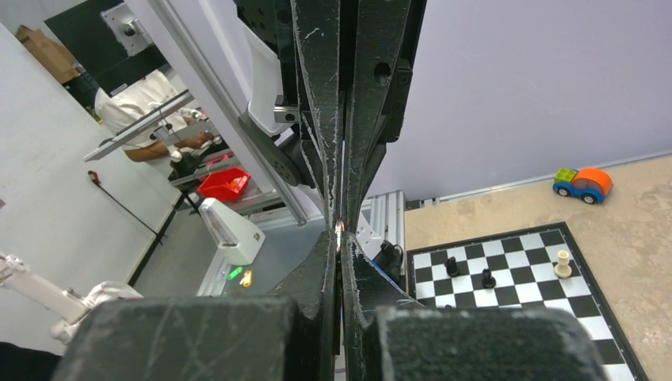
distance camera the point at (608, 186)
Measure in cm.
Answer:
66.8 centimetres.
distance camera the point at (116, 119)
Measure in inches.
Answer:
61.2 inches.
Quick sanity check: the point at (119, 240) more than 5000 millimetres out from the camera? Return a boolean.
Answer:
False
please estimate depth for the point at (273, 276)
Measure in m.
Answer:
0.889 metres.
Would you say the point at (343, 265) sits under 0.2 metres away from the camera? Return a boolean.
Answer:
True
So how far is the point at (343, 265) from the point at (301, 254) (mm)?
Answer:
823 millimetres.
